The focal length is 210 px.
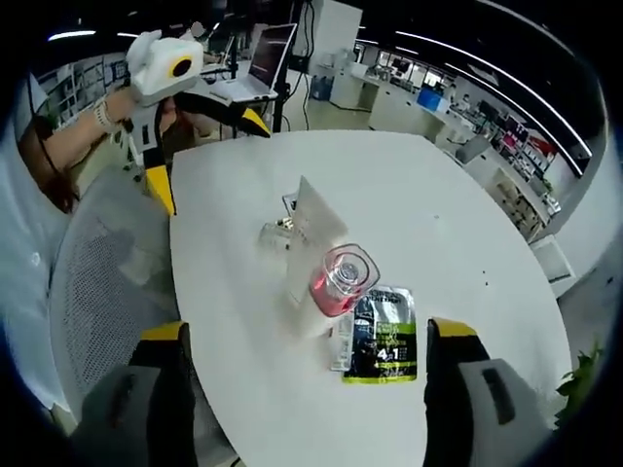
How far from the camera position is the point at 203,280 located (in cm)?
27.7

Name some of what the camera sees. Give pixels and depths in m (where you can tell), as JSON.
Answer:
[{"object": "open laptop", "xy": [261, 59], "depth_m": 0.524}, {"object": "beaded bracelet", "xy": [98, 115]}, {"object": "mesh chair", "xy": [108, 283]}]

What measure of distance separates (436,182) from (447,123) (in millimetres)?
1966

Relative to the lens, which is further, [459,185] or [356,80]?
[356,80]

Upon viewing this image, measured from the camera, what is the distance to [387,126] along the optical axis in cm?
240.5

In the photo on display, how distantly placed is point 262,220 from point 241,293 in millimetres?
144

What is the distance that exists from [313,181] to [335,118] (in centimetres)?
281.7

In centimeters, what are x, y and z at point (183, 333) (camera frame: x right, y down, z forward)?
(-6.7, 5.3, 8.5)

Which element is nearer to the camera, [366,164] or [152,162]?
[152,162]

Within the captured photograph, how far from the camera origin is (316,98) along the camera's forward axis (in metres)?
3.298

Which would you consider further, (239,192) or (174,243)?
(239,192)

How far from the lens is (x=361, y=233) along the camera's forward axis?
15.20 inches

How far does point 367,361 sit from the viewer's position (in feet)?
0.767

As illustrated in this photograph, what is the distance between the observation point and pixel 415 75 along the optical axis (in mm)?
3416

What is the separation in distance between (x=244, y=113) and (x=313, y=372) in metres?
0.337

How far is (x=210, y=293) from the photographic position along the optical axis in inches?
10.48

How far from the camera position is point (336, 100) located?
311.3 cm

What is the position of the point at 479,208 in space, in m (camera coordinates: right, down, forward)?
(0.631, -0.091, 0.563)
